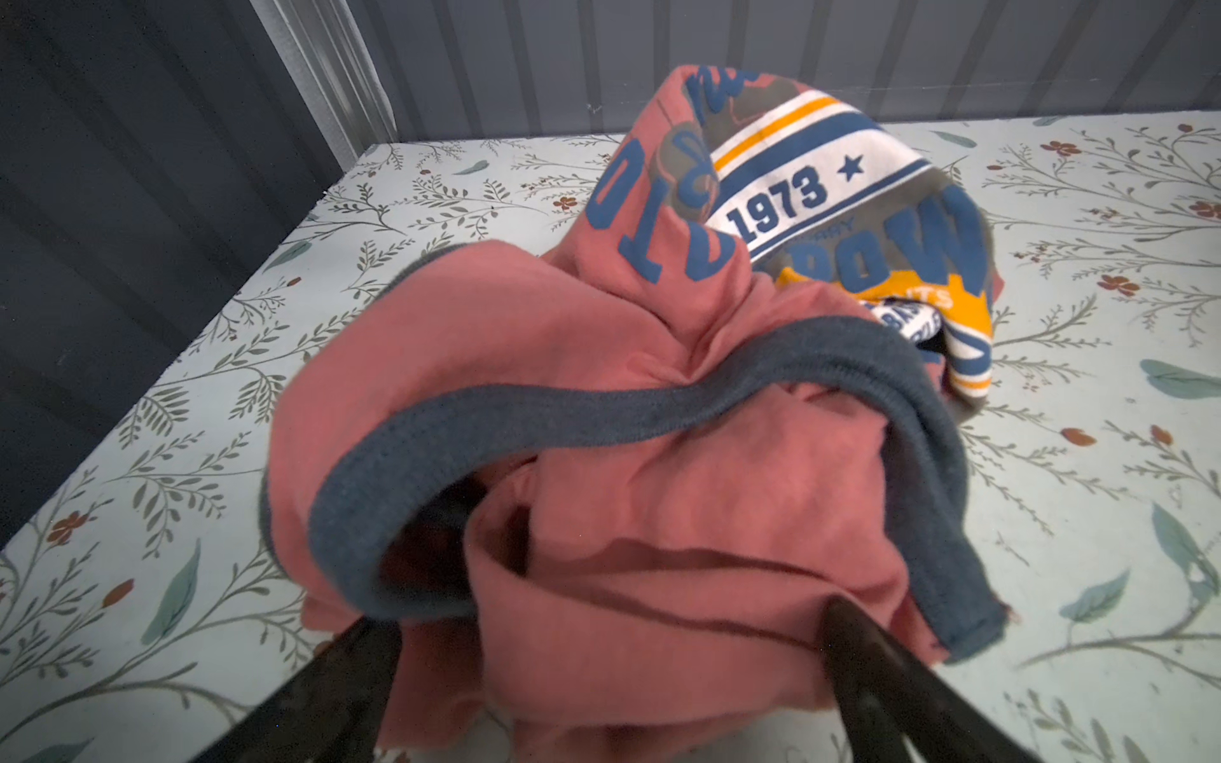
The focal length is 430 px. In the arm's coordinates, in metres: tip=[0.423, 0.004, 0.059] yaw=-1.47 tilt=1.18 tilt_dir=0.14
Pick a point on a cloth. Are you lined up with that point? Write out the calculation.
Cloth: pixel (701, 433)
Going straight down, the gripper lands at: (607, 630)
Gap right in the image: about 0.026 m
Gap up in the image: about 0.043 m
Image right, in the arm's axes = (cos(yaw), sin(yaw)) = (cos(-1.47), sin(-1.47)) = (0.101, -0.995)
Image up, in the arm's axes = (-sin(yaw), cos(yaw)) = (0.995, 0.101)
Move = gap right * image right + gap up * image up = 0.026 * (0.101, -0.995) + 0.043 * (0.995, 0.101) = (0.045, -0.022) m
Goal = tip + move = (0.423, 0.004) + (0.045, -0.022) = (0.468, -0.018) m
Length of the move = sqrt(0.045^2 + (-0.022)^2) = 0.050 m
Lined up (within 0.02 m)? 0.050 >= 0.02, so no
